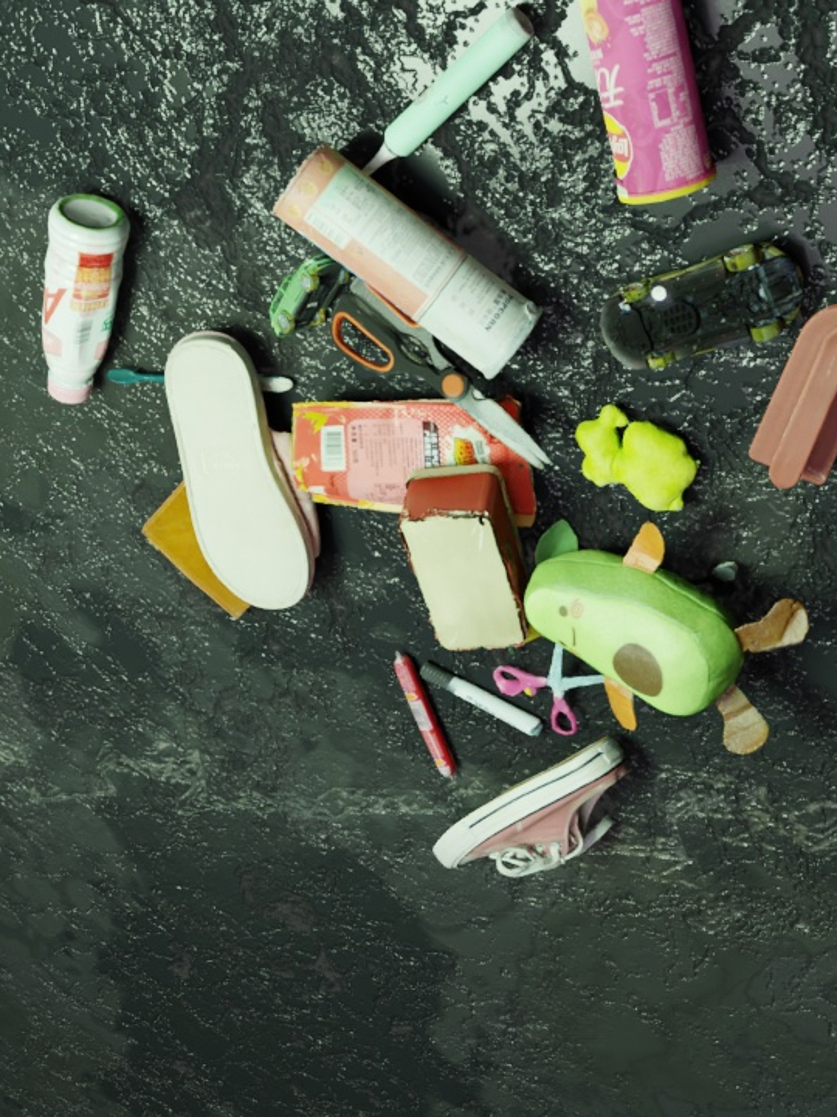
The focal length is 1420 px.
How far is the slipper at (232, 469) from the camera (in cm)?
130.5
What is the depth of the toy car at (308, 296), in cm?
119.4
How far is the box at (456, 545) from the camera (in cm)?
122.5
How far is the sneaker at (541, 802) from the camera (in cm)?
137.5
